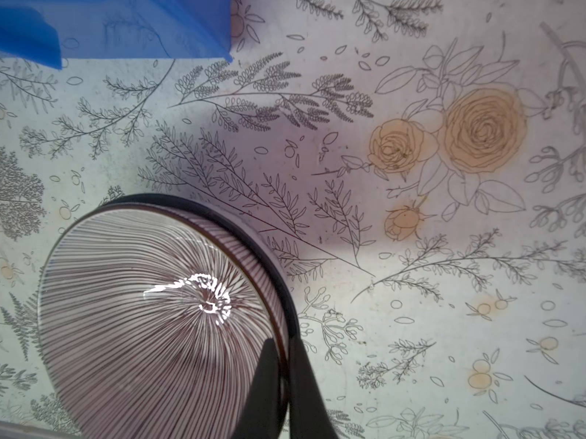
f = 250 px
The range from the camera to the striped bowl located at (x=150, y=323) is thirteen centimetres.
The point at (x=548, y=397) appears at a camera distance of sixteen centimetres.
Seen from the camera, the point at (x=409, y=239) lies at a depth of fourteen centimetres.
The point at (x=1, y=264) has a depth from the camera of nineteen centimetres.
